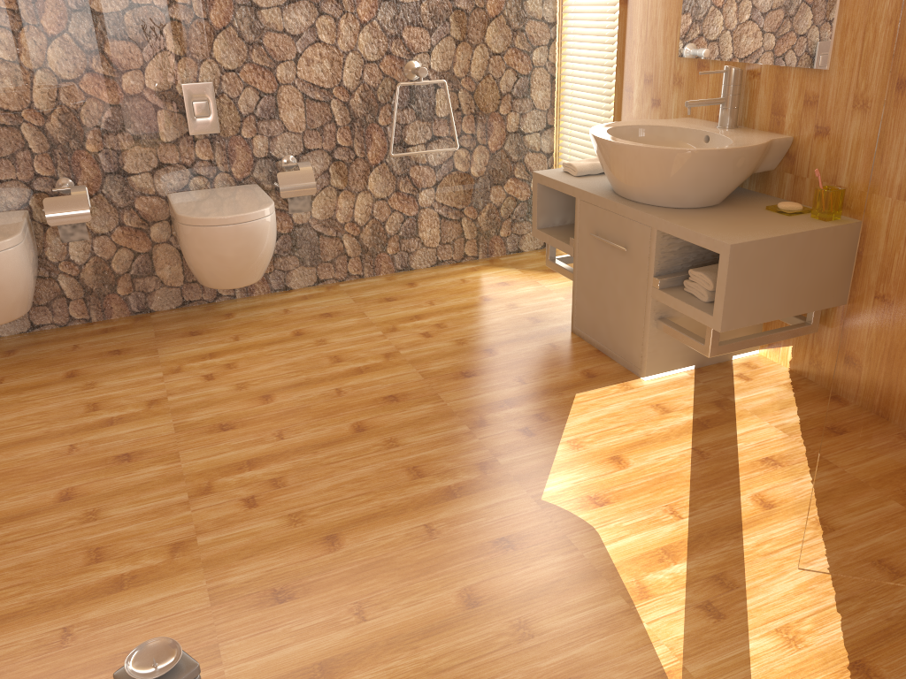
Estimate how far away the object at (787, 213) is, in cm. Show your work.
Edge pixels: (766, 209), (811, 211)
True span ≈ 14.2 cm
Span in pixels = √((811 − 766)² + (211 − 209)²) = 45 px
Focal length ≈ 780 px
Depth = focal length × true span ÷ span in pixels = 780 × 14.2 ÷ 45 = 246.1 cm
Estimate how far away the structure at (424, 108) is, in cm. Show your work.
Edge pixels: (413, 60), (413, 155)
True span ≈ 41.9 cm
Span in pixels = 155 − 60 = 95 px
Depth = focal length × true span ÷ span in pixels = 780 × 41.9 ÷ 95 = 344.0 cm
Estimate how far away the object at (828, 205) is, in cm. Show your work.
Edge pixels: (830, 185), (825, 221)
True span ≈ 10.7 cm
Span in pixels = √((830 − 825)² + (221 − 185)²) = 36 px
Depth = focal length × true span ÷ span in pixels = 780 × 10.7 ÷ 36 = 231.8 cm
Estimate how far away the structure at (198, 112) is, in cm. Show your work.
Edge pixels: (196, 82), (205, 134)
True span ≈ 21.0 cm
Span in pixels = √((205 − 196)² + (134 − 82)²) = 53 px
Depth = focal length × true span ÷ span in pixels = 780 × 21.0 ÷ 53 = 309.1 cm
